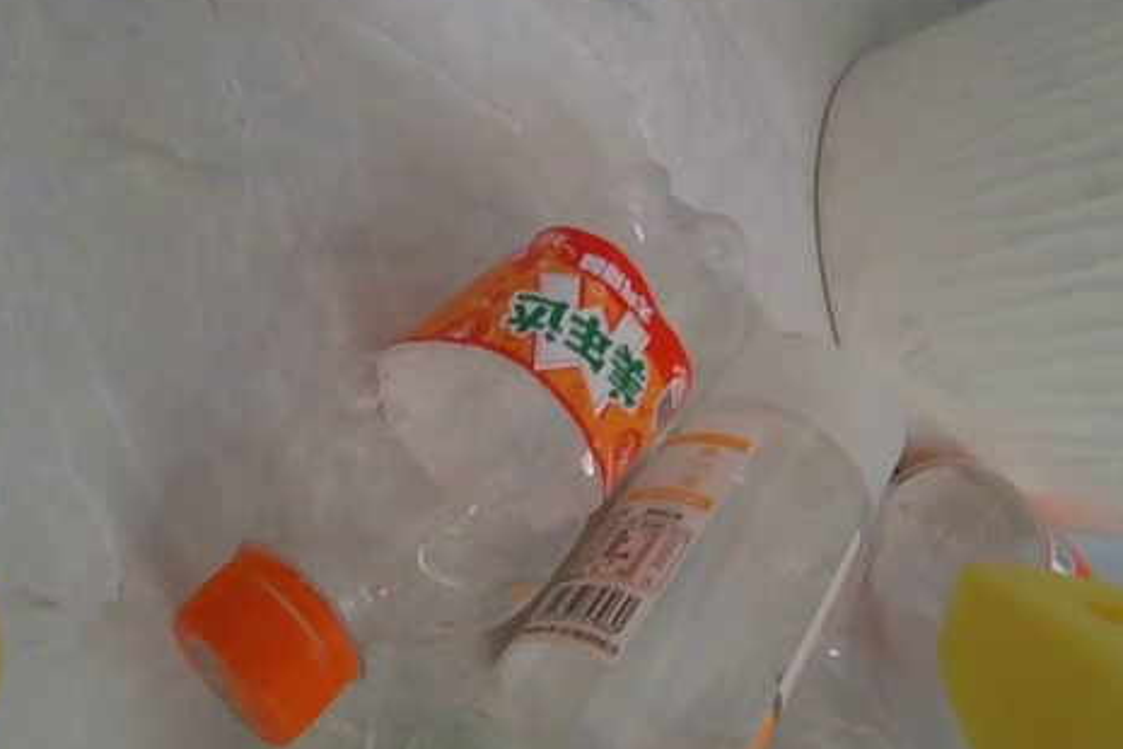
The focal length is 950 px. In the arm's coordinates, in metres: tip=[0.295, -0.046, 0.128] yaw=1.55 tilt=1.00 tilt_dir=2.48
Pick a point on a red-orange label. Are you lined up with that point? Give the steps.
Red-orange label: at (566, 308)
Going straight down, the gripper lands at: (54, 581)
Gap right in the image ≈ 0.075 m
Gap up in the image ≈ 0.052 m
Image right, in the arm's axes = (cos(yaw), sin(yaw)) = (cos(1.55), sin(1.55)) = (0.021, 1.000)
Image up, in the arm's axes = (-sin(yaw), cos(yaw)) = (-1.000, 0.021)
Move = gap right × image right + gap up × image up = 0.075 × (0.021, 1.000) + 0.052 × (-1.000, 0.021) = (-0.050, 0.076) m
Target = tip + move = (0.295, -0.046) + (-0.050, 0.076) = (0.245, 0.030) m
Length of the move = √((-0.050)² + 0.076²) = 0.091 m
Lined up (within 0.02 m)? 0.091 ≥ 0.02, so no
